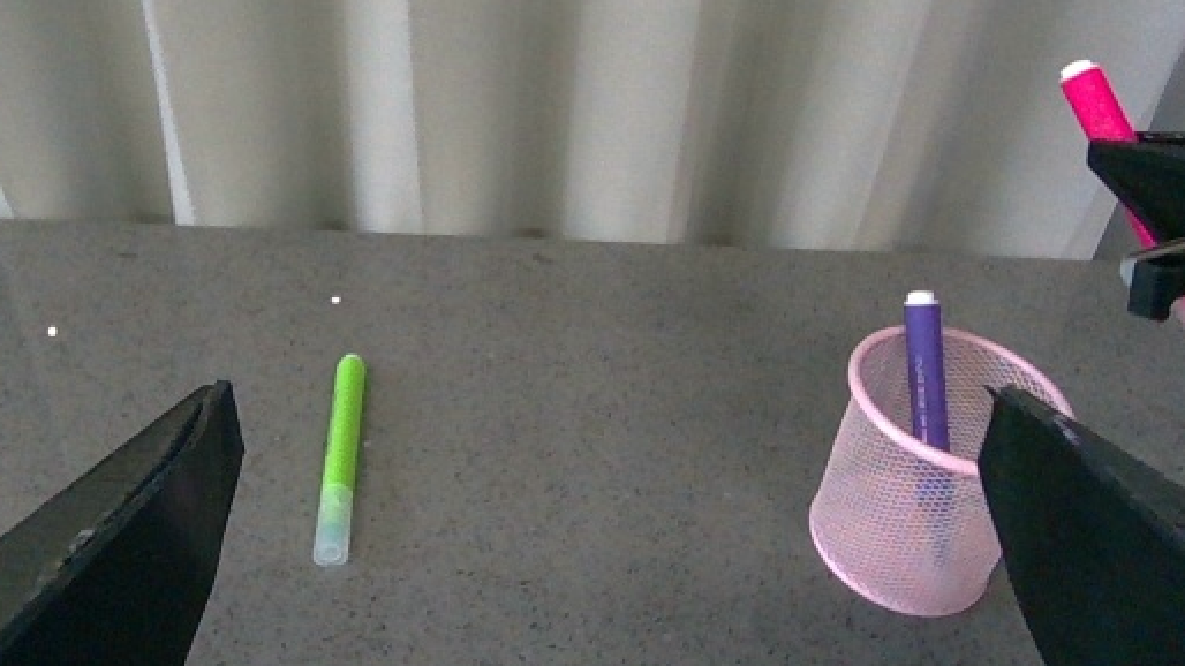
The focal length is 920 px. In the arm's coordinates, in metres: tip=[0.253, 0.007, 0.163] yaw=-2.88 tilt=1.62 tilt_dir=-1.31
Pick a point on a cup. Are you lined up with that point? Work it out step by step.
Cup: pixel (923, 482)
Going straight down, the gripper lands: below the picture
Gap right in the picture ≈ 0.156 m
Gap up in the picture ≈ 0.194 m
Picture right, in the arm's axes = (cos(yaw), sin(yaw)) = (cos(-2.88), sin(-2.88)) = (-0.966, -0.259)
Picture up, in the arm's axes = (-sin(yaw), cos(yaw)) = (0.259, -0.966)
Move = gap right × picture right + gap up × picture up = 0.156 × (-0.966, -0.259) + 0.194 × (0.259, -0.966) = (-0.100, -0.228) m
Goal = tip + move = (0.253, 0.007) + (-0.100, -0.228) = (0.153, -0.221) m
Length of the move = √((-0.100)² + (-0.228)²) = 0.249 m
Lined up (within 0.02 m)? 0.249 ≥ 0.02, so no
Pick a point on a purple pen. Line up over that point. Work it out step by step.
Purple pen: pixel (923, 367)
Going straight down, the gripper lands: below the picture
Gap right in the picture ≈ 0.171 m
Gap up in the picture ≈ 0.246 m
Picture right, in the arm's axes = (cos(yaw), sin(yaw)) = (cos(-2.88), sin(-2.88)) = (-0.966, -0.259)
Picture up, in the arm's axes = (-sin(yaw), cos(yaw)) = (0.259, -0.966)
Move = gap right × picture right + gap up × picture up = 0.171 × (-0.966, -0.259) + 0.246 × (0.259, -0.966) = (-0.101, -0.282) m
Goal = tip + move = (0.253, 0.007) + (-0.101, -0.282) = (0.152, -0.275) m
Length of the move = √((-0.101)² + (-0.282)²) = 0.300 m
Lined up before moving (within 0.02 m)? 0.300 ≥ 0.02, so no
